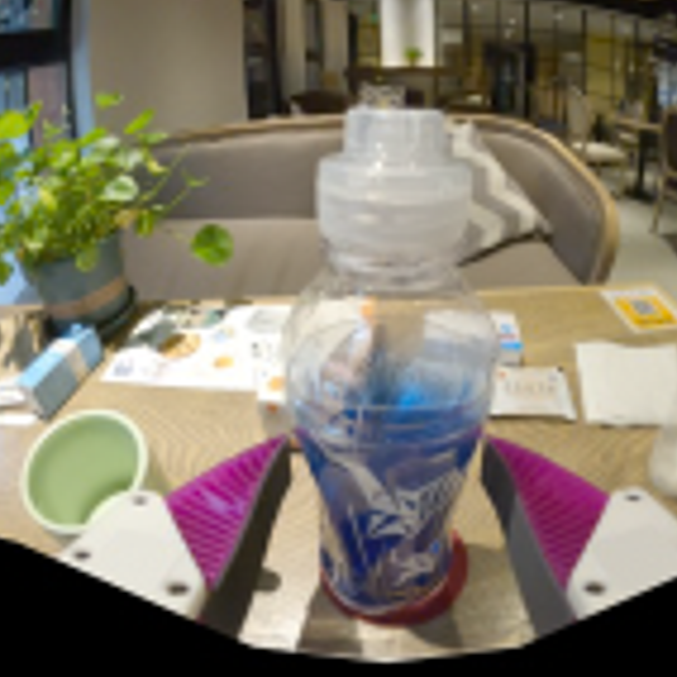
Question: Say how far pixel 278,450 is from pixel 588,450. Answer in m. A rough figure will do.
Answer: 0.26 m.

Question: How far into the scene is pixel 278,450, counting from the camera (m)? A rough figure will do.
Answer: 0.14 m.

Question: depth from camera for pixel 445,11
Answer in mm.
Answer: 4412 mm.

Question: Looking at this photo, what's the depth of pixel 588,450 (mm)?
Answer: 276 mm.

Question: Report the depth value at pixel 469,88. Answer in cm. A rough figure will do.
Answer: 501 cm.

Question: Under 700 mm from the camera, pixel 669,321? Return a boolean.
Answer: True

